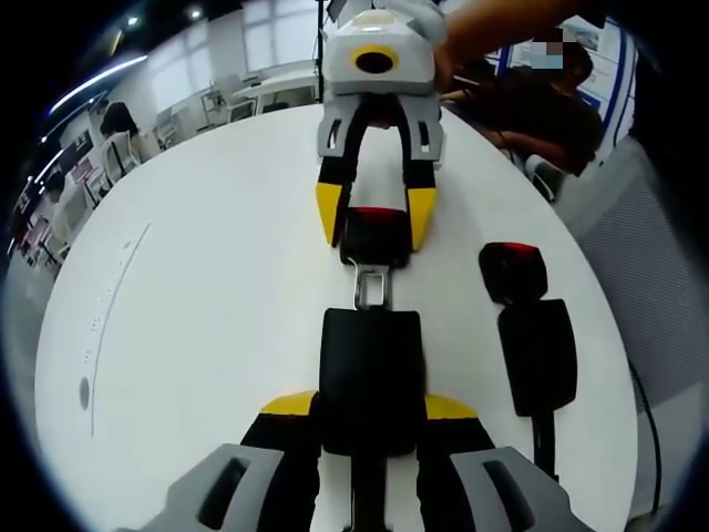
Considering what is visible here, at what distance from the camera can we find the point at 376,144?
0.295m

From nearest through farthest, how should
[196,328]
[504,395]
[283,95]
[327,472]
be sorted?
[327,472]
[504,395]
[196,328]
[283,95]

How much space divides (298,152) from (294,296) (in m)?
0.238

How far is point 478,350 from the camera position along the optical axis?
0.138 meters

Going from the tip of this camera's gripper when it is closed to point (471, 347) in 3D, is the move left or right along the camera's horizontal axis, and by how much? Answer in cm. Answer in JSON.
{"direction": "right", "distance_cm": 6.5}

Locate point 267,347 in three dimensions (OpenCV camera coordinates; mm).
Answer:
(-64, 41, 139)

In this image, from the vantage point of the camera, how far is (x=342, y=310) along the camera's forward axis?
11.8 centimetres

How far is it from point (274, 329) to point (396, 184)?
0.188 metres

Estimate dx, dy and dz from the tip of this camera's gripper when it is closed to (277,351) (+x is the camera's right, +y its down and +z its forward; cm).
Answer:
(-6.0, -1.5, 2.2)

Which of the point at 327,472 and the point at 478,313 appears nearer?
the point at 327,472

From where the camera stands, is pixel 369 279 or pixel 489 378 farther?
pixel 369 279

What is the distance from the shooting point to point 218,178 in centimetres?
26.3

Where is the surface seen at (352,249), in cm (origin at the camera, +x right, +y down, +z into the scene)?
(-1.0, -2.4, 16.2)

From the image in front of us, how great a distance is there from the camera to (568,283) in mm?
166

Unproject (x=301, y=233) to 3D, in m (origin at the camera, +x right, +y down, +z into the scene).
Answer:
(-0.056, -0.044, 0.194)

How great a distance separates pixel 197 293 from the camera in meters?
0.161

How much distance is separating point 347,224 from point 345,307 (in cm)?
6.0

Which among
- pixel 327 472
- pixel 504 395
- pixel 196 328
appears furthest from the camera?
pixel 196 328

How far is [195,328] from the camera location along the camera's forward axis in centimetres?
14.3

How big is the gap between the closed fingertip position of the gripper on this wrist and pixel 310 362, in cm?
4.4

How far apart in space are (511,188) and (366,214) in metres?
0.217

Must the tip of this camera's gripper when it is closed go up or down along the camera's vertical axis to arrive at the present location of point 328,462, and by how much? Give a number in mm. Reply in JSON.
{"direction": "down", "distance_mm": 41}

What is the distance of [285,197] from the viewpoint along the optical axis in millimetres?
224

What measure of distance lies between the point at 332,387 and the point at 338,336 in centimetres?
2.5

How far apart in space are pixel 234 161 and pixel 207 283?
0.792ft

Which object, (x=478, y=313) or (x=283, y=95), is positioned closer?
(x=478, y=313)

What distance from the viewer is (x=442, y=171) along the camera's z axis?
25.6 centimetres
